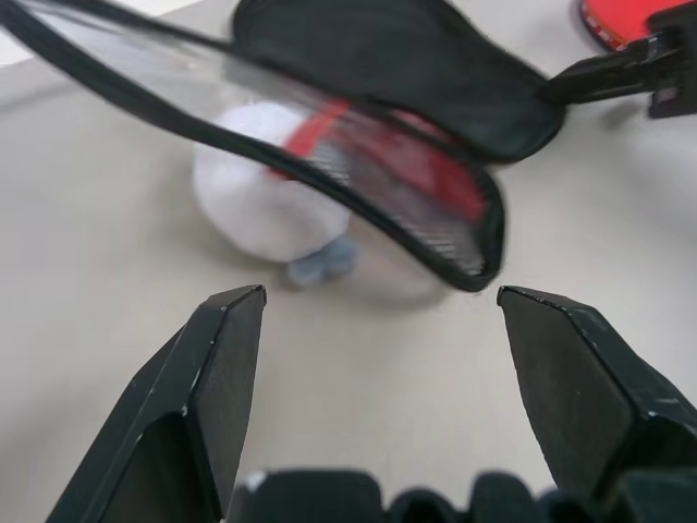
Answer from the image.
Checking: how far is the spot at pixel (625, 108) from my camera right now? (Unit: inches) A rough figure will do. 12 inches.
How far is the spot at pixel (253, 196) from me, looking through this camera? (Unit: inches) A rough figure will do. 7 inches.
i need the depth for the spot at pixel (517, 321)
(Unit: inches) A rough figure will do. 4 inches.
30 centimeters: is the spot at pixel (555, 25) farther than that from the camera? Yes.
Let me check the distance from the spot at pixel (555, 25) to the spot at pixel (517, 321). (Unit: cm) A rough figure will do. 38 centimeters.
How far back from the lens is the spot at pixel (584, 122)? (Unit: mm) 298 millimeters.
